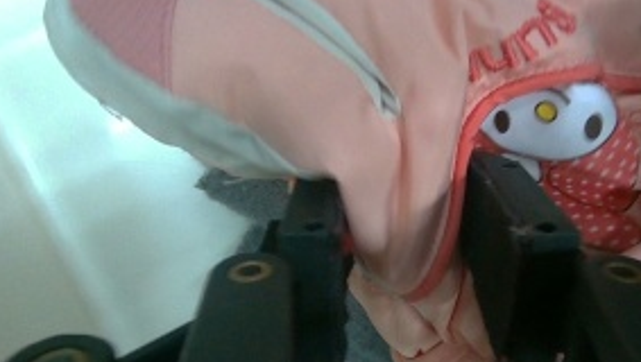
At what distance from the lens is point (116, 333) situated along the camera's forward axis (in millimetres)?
178

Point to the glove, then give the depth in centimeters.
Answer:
[313,53], 7.6 centimeters

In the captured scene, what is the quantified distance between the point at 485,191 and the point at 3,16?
18.8 centimetres

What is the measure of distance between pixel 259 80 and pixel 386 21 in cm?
2.2

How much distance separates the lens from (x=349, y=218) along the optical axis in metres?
0.078

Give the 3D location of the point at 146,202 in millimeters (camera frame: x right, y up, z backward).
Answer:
(-62, -8, -183)

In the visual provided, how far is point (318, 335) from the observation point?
0.067 meters

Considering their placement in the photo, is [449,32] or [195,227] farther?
[195,227]

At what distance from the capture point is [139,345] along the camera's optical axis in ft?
0.585

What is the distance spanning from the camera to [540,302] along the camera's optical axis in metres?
0.061

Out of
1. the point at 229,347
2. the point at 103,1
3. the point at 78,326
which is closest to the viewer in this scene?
the point at 229,347

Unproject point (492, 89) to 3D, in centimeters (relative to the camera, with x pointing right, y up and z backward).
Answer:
(2.9, 1.5, -8.1)

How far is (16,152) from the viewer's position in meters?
0.182

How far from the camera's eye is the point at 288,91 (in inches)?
2.93

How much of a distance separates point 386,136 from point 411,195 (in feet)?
0.034

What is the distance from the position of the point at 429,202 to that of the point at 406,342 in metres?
0.036

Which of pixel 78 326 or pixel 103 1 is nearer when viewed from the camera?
pixel 103 1

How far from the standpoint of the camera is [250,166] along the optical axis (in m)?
0.082
